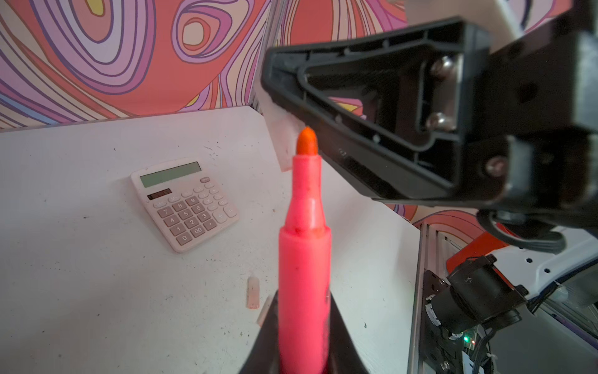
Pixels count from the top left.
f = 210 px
Would a gripper starting at the left edge of the image have less or more risk of hitting the calculator than one at the right edge?
A) more
B) less
A
Suppose the picture is rotated 270 degrees counterclockwise. Is the calculator then in the top or bottom half?
A) bottom
B) top
B
